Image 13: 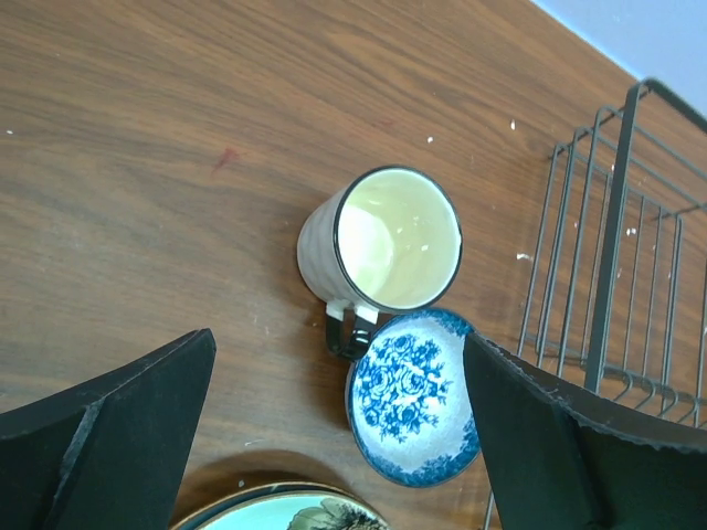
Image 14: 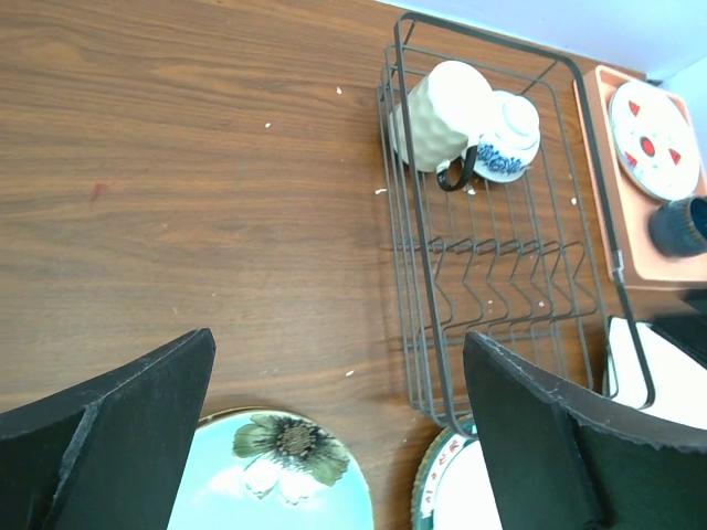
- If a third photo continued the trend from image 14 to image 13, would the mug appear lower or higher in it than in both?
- Lower.
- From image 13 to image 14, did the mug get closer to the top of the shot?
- Yes.
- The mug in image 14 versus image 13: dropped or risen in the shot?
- Risen.
